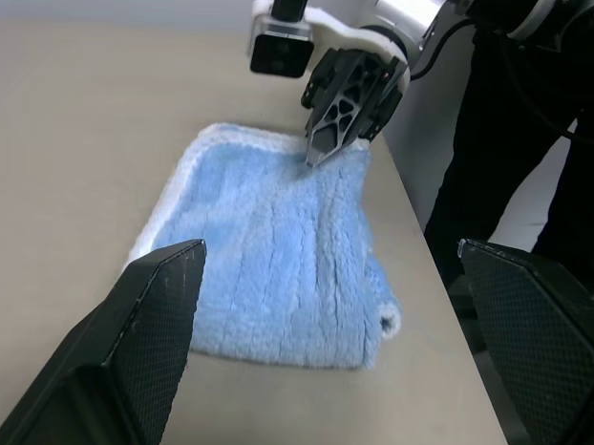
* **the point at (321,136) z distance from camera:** 239 millimetres
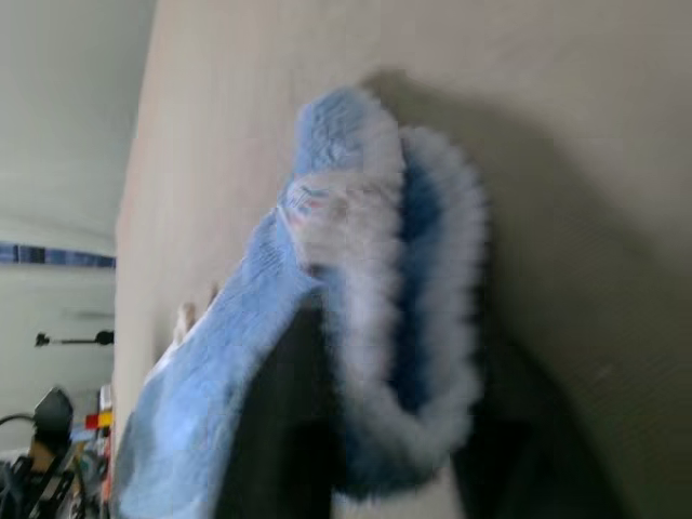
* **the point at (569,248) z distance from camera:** 71 millimetres
